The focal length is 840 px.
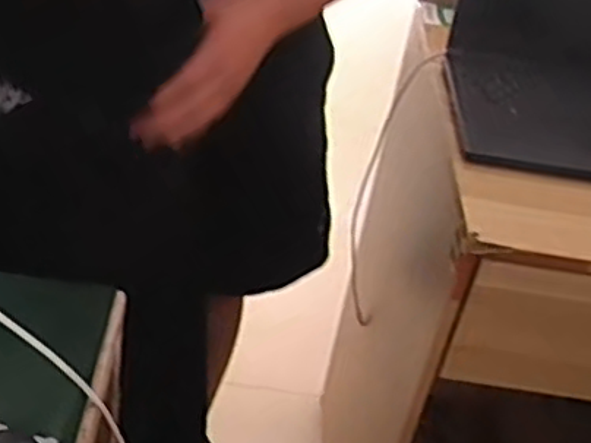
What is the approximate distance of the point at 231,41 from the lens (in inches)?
29.31

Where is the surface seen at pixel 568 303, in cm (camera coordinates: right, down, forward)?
(23.8, 7.3, 75.4)

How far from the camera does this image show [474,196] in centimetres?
77.7

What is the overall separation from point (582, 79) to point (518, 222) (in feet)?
0.98

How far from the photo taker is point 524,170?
0.85m

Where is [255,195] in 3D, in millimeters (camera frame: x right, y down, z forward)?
(-57, -35, 1150)

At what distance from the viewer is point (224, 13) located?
74.2 cm

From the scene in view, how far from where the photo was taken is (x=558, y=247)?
0.75 meters

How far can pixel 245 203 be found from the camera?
3.778 feet

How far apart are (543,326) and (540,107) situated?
269 millimetres

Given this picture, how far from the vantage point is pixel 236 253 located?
46.24 inches

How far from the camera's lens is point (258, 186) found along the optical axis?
3.760ft

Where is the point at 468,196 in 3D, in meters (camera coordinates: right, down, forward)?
(0.156, -0.021, 0.780)

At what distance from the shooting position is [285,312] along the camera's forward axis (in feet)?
7.01

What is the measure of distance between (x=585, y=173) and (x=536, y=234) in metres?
0.14
